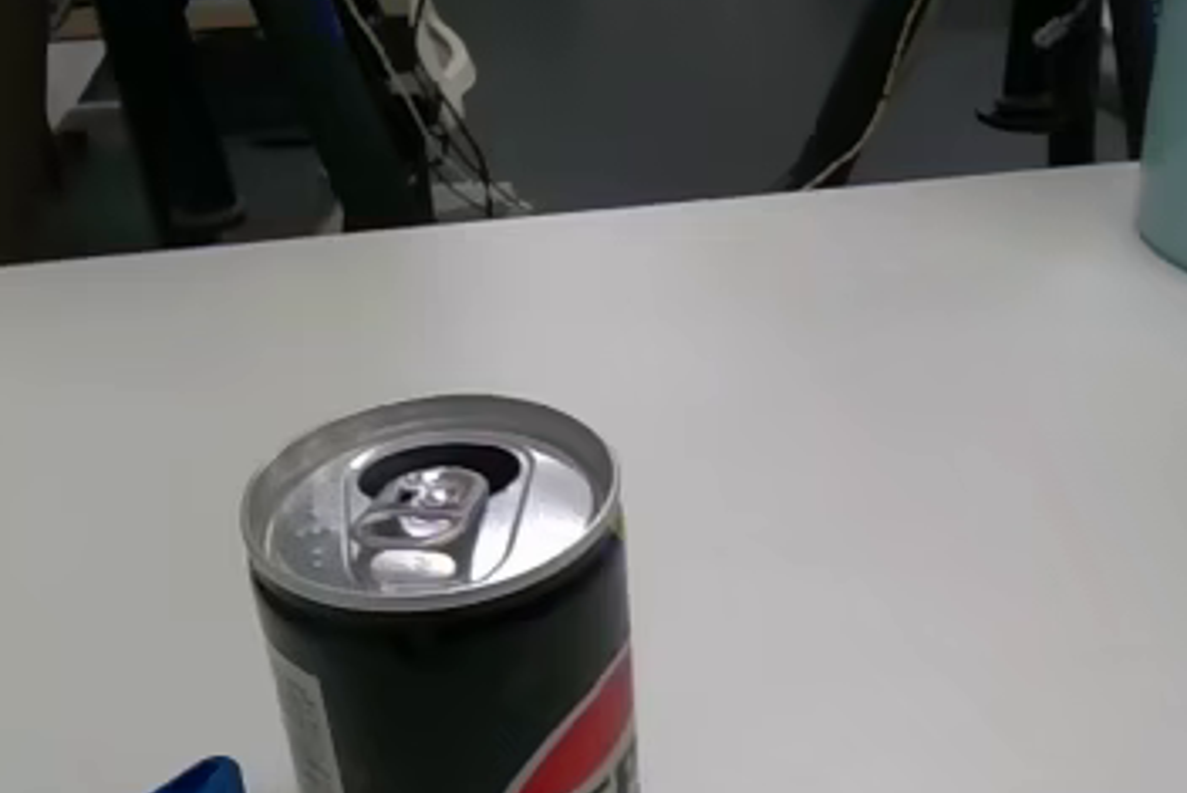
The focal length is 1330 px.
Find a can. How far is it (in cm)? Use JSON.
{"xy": [450, 656], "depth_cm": 16.6}
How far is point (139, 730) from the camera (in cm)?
28.0
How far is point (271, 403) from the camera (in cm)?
40.6
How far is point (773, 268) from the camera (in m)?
0.501
